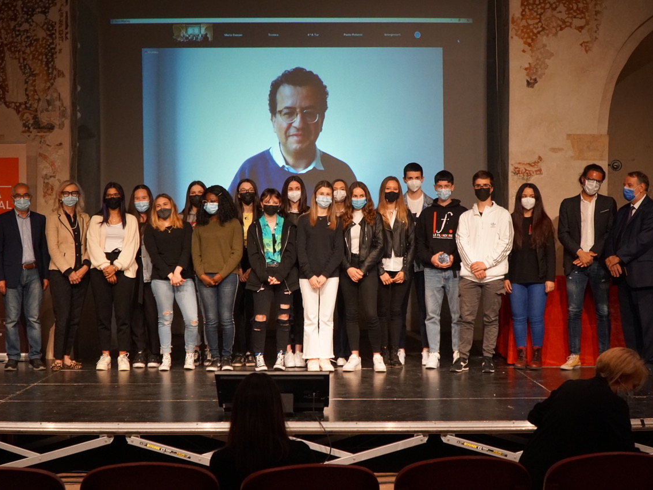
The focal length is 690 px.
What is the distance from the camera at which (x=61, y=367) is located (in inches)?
233

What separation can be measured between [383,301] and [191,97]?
3191mm

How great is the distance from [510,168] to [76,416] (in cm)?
481

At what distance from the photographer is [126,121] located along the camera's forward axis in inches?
287

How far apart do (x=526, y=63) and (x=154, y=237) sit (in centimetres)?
417

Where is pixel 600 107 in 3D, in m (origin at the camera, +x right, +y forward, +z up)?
(2.85, 7.18, 1.43)

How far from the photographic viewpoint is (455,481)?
250 centimetres

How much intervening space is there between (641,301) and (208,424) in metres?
3.62

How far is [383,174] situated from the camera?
24.2ft

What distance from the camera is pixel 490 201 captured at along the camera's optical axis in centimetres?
570

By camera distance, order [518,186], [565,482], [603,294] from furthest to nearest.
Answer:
1. [518,186]
2. [603,294]
3. [565,482]

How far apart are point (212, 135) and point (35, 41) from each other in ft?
6.58

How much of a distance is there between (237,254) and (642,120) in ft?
19.1

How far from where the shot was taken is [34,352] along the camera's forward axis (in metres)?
6.02

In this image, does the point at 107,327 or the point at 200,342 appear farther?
the point at 200,342

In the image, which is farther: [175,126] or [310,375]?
[175,126]

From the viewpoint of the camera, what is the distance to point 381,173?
7.38 metres

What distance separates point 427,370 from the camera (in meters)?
5.75

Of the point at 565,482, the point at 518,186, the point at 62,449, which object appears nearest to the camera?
the point at 565,482

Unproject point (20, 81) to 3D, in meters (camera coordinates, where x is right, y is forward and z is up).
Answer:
(-3.13, 7.03, 1.67)

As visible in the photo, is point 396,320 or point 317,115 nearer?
point 396,320

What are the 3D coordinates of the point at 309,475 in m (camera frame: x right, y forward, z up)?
(-0.06, 2.42, -0.81)

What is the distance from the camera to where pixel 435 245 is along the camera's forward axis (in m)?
5.80
